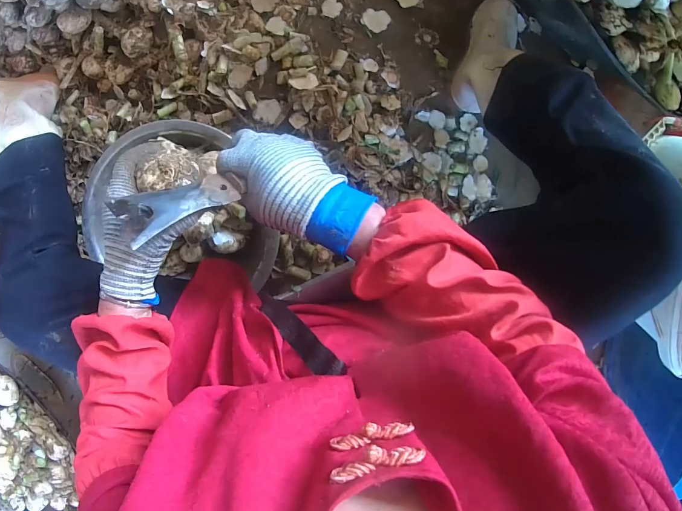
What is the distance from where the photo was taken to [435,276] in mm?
286

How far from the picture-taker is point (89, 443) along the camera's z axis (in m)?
0.241

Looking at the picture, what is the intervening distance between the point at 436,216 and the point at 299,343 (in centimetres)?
15.8

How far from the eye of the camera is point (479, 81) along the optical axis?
1.514 ft

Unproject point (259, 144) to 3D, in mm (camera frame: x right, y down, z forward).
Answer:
(-71, -102, 325)

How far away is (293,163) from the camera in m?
0.321

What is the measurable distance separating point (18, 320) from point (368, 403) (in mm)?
422

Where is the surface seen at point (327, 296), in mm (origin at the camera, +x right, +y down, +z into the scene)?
(-16, 52, 471)

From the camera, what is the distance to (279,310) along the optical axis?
34.3 cm

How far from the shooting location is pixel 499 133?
455 millimetres

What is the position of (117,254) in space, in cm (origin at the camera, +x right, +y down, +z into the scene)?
(-19.1, -0.2, 28.0)

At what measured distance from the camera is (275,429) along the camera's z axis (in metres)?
0.211

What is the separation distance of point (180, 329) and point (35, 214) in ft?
0.903

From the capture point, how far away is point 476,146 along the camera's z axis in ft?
2.022

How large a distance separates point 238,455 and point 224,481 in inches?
0.73

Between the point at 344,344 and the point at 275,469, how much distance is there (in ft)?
0.454

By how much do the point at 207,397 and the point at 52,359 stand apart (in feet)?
0.864

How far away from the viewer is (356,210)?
1.039ft
